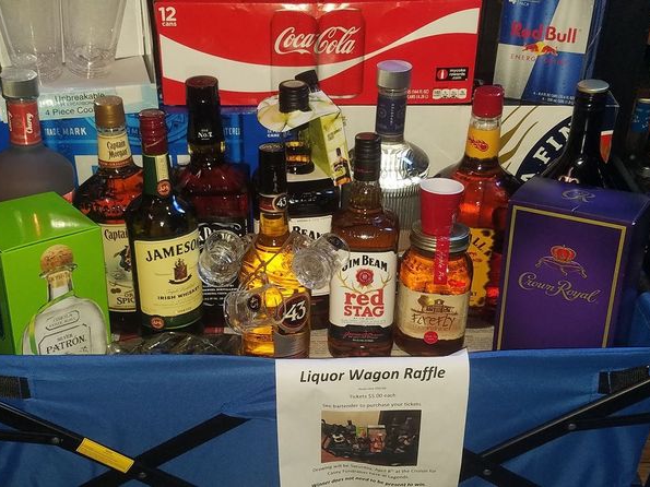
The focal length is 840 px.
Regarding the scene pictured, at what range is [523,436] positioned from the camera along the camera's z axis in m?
0.98

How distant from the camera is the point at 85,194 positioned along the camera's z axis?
114cm

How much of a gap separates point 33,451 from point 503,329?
2.00ft

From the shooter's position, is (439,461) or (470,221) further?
(470,221)

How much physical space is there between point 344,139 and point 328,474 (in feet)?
1.41

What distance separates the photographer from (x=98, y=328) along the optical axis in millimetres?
1078

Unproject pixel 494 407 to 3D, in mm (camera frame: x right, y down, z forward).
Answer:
(200, 194, 993)

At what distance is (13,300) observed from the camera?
972 mm

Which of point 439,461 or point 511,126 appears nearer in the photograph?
point 439,461

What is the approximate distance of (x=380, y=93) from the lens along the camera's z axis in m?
1.12

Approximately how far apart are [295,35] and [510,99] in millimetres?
341

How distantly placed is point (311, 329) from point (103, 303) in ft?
0.98

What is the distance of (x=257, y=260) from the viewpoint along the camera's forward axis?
1083mm

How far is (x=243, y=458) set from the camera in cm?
101

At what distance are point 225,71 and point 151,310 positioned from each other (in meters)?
0.36

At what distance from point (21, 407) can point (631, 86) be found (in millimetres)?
1056

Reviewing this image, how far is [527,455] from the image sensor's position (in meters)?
1.04

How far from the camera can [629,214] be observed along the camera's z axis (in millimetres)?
987

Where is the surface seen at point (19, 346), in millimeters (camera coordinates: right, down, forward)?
(-365, 123, 996)

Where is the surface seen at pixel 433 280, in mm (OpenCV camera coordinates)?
(138, 47, 1070)
